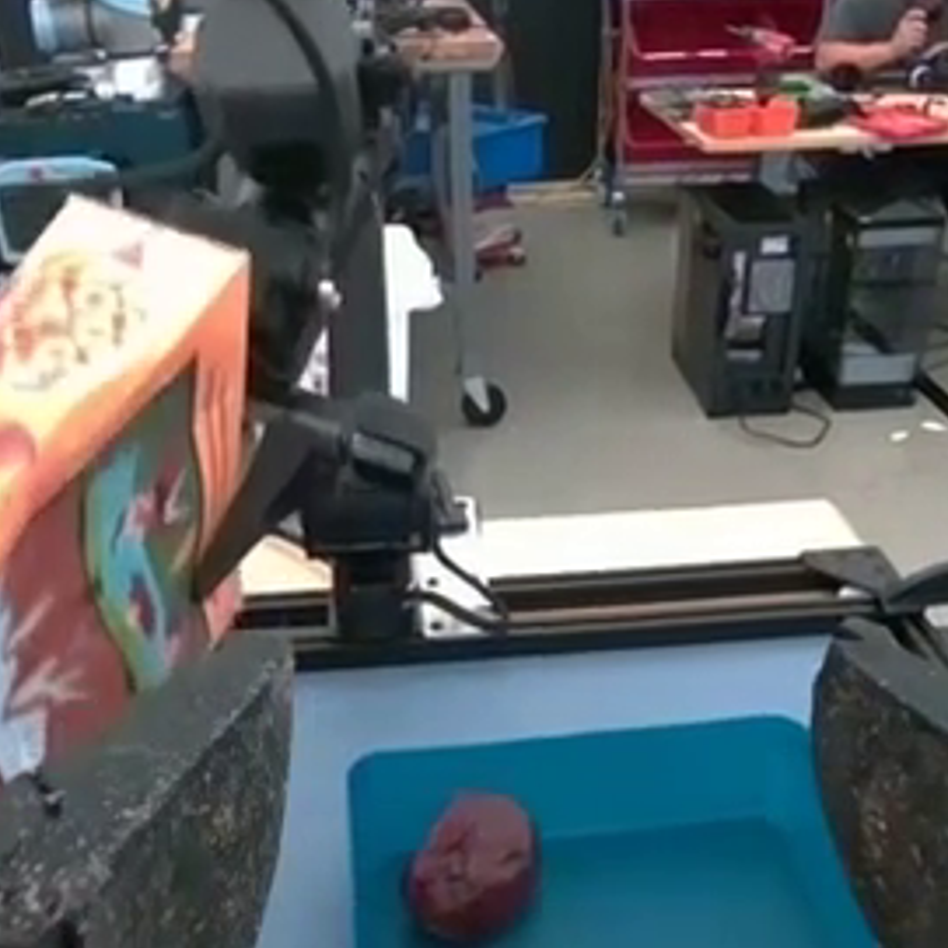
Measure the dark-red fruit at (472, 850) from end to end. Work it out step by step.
True size ≈ 7.0 cm
Endpoints: (472, 795), (472, 942)
Apparent size = 942 - 795 = 147 px
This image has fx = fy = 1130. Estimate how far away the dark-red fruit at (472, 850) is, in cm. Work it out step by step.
Distance from the camera = focal length * true size / apparent size = 1130 * 7.0 / 147 = 53.8 cm
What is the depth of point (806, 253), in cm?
293.2
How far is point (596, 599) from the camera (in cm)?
81.3
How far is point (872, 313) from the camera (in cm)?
301.6
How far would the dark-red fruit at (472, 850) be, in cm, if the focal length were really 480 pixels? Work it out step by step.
Distance from the camera = focal length * true size / apparent size = 480 * 7.0 / 147 = 22.9 cm
